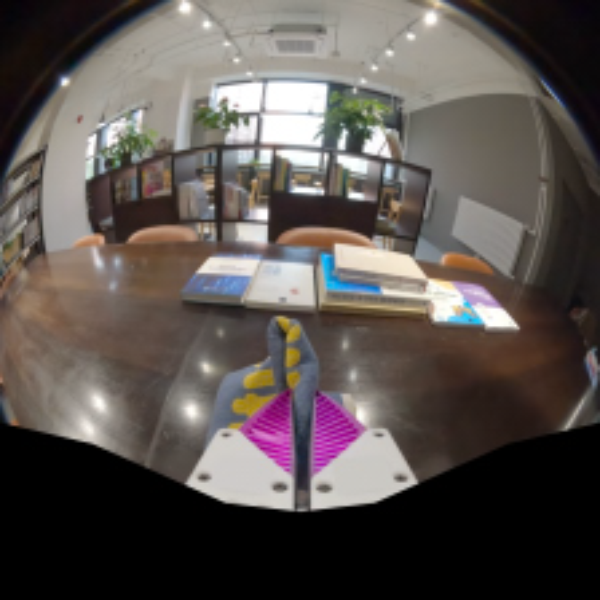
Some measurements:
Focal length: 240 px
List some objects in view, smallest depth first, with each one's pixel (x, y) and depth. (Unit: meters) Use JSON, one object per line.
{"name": "blue white book", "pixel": [336, 290], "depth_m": 0.490}
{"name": "beige book", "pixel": [373, 309], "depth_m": 0.500}
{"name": "purple white book", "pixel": [496, 320], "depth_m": 0.507}
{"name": "blue yellow book", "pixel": [445, 312], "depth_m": 0.525}
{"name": "blue white book", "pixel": [223, 279], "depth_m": 0.528}
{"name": "beige book", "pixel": [352, 263], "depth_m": 0.529}
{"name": "white book", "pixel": [277, 285], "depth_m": 0.551}
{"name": "brown leather chair", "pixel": [156, 234], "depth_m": 0.857}
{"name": "brown leather chair", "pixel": [298, 237], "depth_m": 0.881}
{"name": "brown leather chair", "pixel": [454, 261], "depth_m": 0.891}
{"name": "green potted plant", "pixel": [360, 119], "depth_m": 1.178}
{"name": "green potted plant", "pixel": [220, 119], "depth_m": 1.349}
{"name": "dark wooden bookshelf", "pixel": [362, 212], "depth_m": 1.483}

